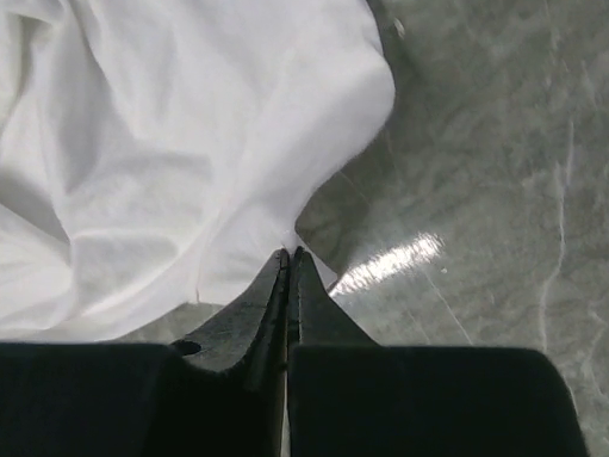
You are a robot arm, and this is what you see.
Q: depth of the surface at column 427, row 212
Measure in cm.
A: I'd estimate 26.9 centimeters.
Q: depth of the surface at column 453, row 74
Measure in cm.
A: I'd estimate 24.1 centimeters.
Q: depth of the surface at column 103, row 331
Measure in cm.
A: I'd estimate 37.9 centimeters.
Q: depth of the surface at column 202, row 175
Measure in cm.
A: I'd estimate 31.5 centimeters.
